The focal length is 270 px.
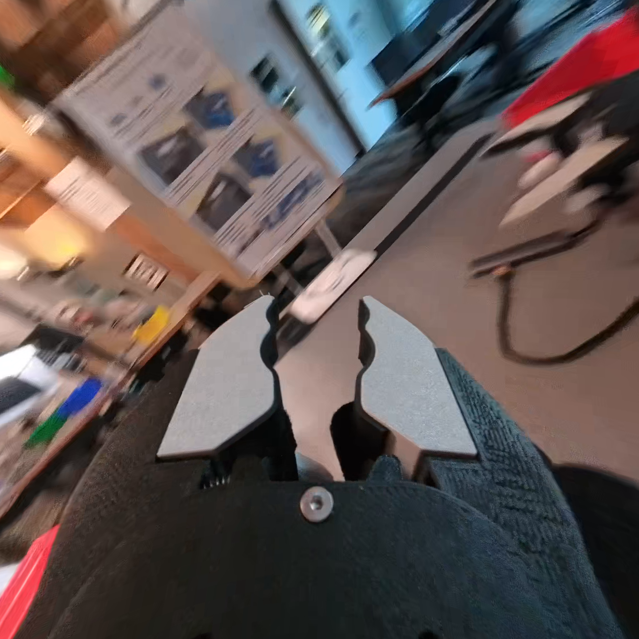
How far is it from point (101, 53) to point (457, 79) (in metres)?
4.637

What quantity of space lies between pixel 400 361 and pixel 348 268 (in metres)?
0.607

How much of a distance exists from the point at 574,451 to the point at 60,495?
10.621 ft

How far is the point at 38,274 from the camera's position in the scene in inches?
159.88

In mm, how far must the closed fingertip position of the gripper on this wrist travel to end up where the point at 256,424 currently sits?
86

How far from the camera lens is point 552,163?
31.1 centimetres

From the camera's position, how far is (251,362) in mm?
87

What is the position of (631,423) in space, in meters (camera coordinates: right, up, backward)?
(0.242, -0.081, -0.208)

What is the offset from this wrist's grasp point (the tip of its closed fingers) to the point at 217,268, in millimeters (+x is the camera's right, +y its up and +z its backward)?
(-214, 99, -423)

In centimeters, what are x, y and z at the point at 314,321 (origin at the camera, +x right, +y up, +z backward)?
(-1.1, -0.4, -61.6)

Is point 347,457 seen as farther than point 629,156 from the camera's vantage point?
Yes

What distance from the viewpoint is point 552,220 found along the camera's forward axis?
37.9 centimetres

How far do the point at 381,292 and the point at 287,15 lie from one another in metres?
5.532

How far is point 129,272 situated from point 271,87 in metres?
3.572

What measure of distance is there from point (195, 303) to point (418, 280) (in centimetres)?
154.3

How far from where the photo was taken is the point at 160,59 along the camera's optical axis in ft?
1.611

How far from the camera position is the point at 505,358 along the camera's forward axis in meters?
0.300

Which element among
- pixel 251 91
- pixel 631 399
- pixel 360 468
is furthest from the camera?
pixel 251 91

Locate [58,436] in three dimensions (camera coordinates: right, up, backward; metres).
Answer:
(-1.714, -0.770, -1.760)

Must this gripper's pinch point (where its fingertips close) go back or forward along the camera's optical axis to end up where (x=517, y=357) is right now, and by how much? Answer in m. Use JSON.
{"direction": "forward", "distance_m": 0.148}

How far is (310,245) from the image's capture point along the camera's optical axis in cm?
339.4

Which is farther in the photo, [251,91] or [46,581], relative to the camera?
[251,91]

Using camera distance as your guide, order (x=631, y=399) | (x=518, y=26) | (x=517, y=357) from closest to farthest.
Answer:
(x=631, y=399), (x=517, y=357), (x=518, y=26)

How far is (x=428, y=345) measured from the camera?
9.4 cm

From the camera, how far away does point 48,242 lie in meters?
4.963

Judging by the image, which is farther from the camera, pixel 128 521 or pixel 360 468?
pixel 360 468

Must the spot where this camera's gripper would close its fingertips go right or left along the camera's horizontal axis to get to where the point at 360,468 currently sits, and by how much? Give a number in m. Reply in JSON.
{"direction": "right", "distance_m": 0.050}
